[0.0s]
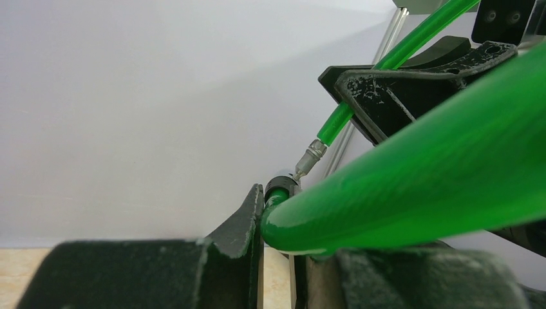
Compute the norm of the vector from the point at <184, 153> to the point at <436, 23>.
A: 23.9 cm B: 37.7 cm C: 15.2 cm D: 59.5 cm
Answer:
D: 59.5 cm
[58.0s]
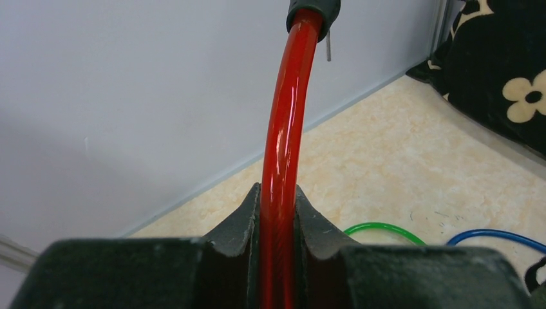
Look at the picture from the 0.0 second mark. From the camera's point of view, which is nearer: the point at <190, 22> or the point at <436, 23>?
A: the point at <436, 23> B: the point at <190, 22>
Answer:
A: the point at <436, 23>
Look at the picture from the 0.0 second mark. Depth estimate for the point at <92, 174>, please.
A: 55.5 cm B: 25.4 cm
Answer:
A: 55.5 cm
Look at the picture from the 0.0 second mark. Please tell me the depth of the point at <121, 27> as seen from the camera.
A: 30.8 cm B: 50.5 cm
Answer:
B: 50.5 cm
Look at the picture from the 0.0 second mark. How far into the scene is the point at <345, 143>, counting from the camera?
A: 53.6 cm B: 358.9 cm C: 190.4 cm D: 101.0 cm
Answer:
D: 101.0 cm
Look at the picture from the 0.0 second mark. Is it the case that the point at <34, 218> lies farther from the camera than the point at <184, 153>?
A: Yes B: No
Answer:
B: No
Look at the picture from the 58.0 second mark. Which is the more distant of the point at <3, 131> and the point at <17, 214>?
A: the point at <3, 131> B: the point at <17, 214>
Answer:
B: the point at <17, 214>
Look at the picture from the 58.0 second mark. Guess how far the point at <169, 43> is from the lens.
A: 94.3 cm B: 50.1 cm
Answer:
B: 50.1 cm
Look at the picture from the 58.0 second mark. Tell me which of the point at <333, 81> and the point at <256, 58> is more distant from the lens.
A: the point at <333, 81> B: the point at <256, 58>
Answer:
A: the point at <333, 81>
